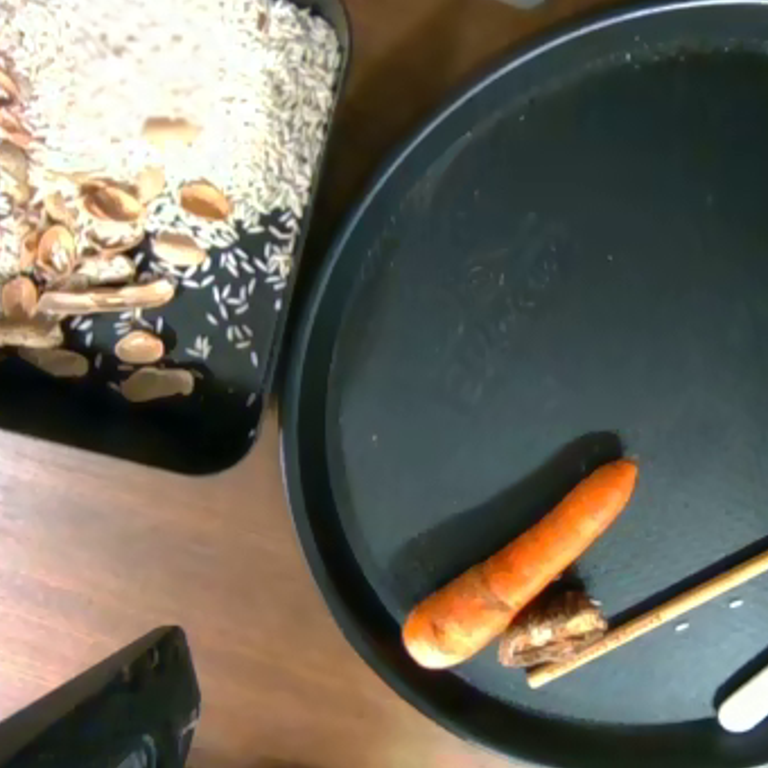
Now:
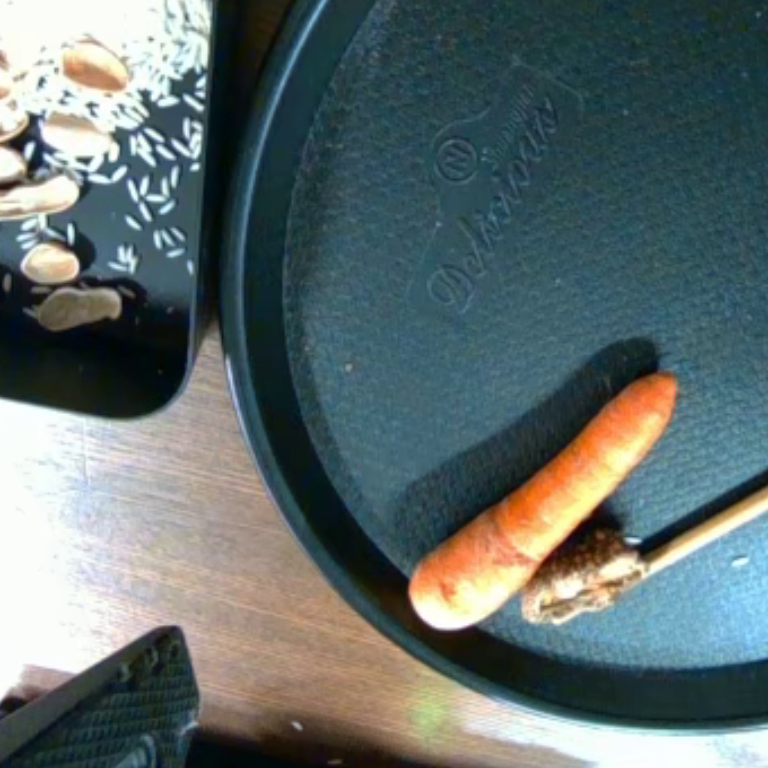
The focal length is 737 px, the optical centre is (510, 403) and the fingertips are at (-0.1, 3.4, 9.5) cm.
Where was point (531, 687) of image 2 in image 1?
[499, 734]
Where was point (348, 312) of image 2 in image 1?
[380, 393]
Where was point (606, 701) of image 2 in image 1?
[562, 752]
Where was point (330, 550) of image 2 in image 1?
[340, 592]
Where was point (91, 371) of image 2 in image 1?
[157, 436]
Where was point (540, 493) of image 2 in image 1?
[522, 551]
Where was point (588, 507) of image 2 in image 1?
[560, 565]
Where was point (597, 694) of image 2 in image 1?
[555, 745]
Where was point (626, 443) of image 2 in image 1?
[594, 514]
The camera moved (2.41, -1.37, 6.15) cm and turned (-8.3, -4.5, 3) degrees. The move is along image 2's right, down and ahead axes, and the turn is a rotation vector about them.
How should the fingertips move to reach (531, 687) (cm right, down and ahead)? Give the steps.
In image 1: (499, 734)
Lens distortion: small
Without the rotation = (499, 734) rotated by (8.3, 4.5, -3) degrees = (570, 612)
Disparity in y = 612 - 687 = -75 px
Pixels from centre = 612 - 403 = 209 px
Depth = (focal length · move down - pixels from centre · move ahead) / disparity = (737 · (-1.37) - 209 · 6.15) / (-75) = (-1009.69 - 1285.35) / (-75) = -2295.04 / (-75) = 30.6 cm
Right of the camera = (x - centre x) · depth / focal length = (531 - 510) · 30.6 / 737 = 0.9 cm
Down from the camera = (y - centre y) · depth / focal length = (687 - 403) · 30.6 / 737 = 11.8 cm
From the fingertips = (right, down, depth) - fingertips = (0.9, 11.8, 30.6) - (-0.1, 3.4, 9.5) = (1.0, 8.4, 21.1) cm
Is that point where the fingertips would close? no
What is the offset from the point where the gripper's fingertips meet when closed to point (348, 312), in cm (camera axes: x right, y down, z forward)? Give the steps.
In image 1: (380, 393)
Lens distortion: small
Without the rotation = (380, 393) rotated by (8.3, 4.5, -3) degrees = (435, 291)
Disparity in x = 435 - 348 = 87 px
Pixels from centre = 435 - 510 = -75 px
Depth = (focal length · move right - pixels from centre · move ahead) / disparity = (737 · 2.41 - (-75) · 6.15) / 87 = (1776.17 - (-461.25)) / 87 = 2237.42 / 87 = 25.7 cm
Right of the camera = (x - centre x) · depth / focal length = (348 - 510) · 25.7 / 737 = -5.6 cm
Down from the camera = (y - centre y) · depth / focal length = (312 - 403) · 25.7 / 737 = -3.2 cm
From the fingertips = (right, down, depth) - fingertips = (-5.6, -3.2, 25.7) - (-0.1, 3.4, 9.5) = (-5.5, -6.6, 16.2) cm
Is that point where the fingertips would close? no
